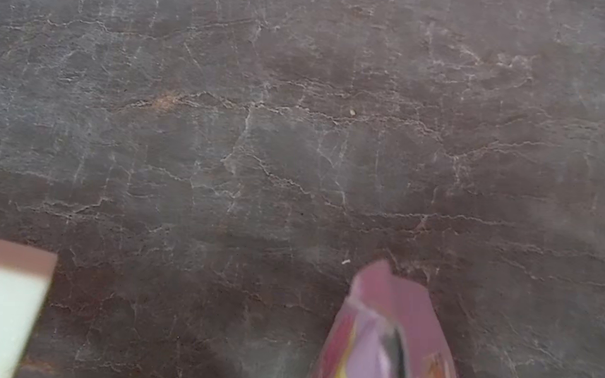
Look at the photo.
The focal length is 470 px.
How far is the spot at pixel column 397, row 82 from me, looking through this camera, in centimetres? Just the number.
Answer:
33.0
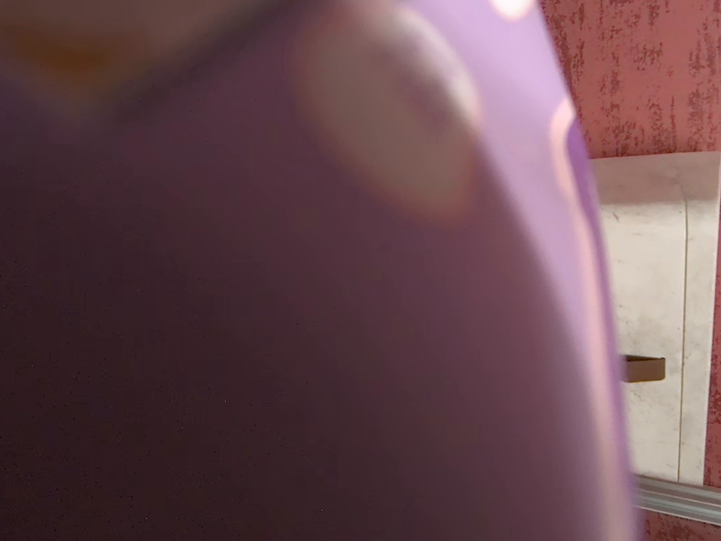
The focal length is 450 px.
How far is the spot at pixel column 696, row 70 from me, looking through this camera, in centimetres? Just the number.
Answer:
44.4
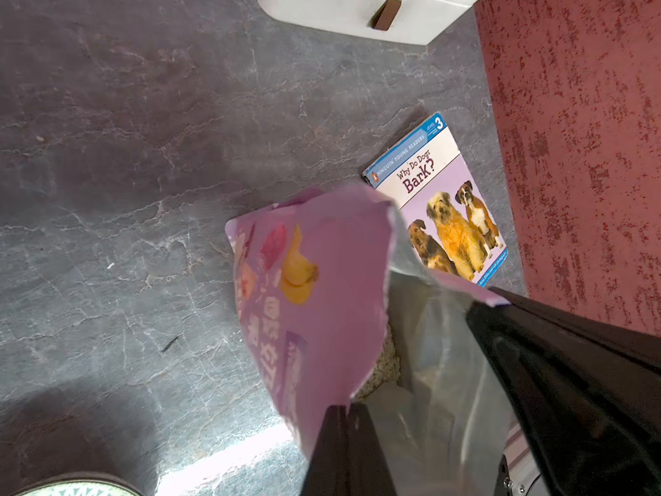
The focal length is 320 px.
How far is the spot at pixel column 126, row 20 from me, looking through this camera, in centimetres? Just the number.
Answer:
27.2
